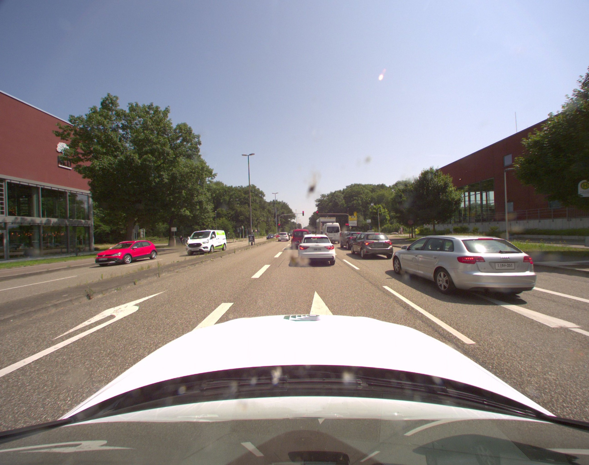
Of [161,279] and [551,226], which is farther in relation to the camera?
[551,226]

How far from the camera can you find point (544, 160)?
10.7 m

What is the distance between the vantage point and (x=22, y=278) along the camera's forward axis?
34.6 feet

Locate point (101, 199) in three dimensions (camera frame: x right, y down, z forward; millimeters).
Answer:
(-19123, -3008, 21393)

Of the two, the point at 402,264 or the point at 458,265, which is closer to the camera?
the point at 458,265

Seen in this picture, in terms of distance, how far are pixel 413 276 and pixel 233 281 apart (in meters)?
5.83

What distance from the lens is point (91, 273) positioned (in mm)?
10191

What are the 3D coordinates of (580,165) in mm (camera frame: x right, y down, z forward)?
(12954, -2984, 10111)

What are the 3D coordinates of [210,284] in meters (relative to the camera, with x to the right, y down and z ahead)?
(-2.63, 1.57, 6.60)

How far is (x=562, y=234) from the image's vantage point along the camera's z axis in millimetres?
19487

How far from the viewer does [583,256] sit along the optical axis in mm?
10052

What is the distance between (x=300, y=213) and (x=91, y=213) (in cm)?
3787

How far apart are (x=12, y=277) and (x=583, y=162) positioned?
26.2 m

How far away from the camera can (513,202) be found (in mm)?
26887

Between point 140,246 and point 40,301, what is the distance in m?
12.1

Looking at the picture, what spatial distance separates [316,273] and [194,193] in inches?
939

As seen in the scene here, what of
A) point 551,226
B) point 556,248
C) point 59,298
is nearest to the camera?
point 59,298

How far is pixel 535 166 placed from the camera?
35.6ft

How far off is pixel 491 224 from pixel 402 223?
10376mm

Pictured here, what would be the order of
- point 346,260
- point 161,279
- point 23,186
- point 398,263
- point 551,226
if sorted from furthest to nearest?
point 23,186 > point 551,226 > point 346,260 > point 398,263 > point 161,279

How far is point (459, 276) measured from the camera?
16.2 feet

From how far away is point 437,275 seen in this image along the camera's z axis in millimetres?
5611

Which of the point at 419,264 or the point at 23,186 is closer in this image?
the point at 419,264
